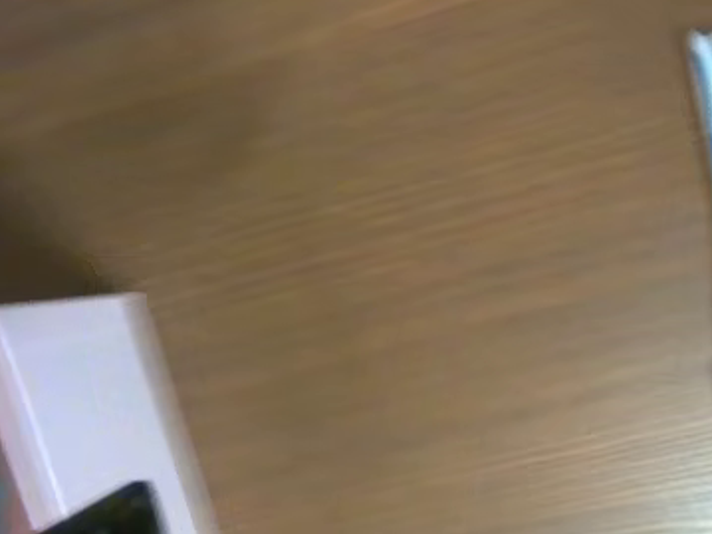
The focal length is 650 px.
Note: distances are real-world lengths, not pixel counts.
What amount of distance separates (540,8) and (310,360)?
0.629 ft

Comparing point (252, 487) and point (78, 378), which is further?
point (252, 487)

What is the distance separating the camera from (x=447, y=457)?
0.29m

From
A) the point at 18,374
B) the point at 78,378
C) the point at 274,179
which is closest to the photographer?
the point at 18,374

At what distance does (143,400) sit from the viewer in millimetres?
307

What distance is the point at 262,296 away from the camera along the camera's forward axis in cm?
31.1

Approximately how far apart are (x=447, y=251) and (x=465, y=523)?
127 millimetres

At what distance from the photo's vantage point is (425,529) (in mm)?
296

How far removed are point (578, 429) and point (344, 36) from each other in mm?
209

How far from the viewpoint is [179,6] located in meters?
0.32

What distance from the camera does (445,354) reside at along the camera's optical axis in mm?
293

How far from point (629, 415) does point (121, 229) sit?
0.25m

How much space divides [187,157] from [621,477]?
0.25 m

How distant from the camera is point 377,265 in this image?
0.981 feet

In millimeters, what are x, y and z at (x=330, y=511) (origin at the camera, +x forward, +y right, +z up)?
(306, -11, -115)

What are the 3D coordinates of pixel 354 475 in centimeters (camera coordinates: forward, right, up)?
(30.3, 0.0, -9.8)

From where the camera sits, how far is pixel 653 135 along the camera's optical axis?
27.2 centimetres

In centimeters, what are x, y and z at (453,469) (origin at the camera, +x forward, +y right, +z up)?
(29.3, 4.6, -9.4)

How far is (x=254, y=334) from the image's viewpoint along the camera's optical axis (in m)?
0.31

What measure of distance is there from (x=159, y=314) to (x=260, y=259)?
56mm

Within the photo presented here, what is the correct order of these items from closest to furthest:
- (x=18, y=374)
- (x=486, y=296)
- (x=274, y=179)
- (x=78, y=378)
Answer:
(x=18, y=374) < (x=78, y=378) < (x=486, y=296) < (x=274, y=179)

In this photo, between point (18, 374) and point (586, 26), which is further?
point (586, 26)

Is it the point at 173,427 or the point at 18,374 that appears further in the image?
the point at 173,427
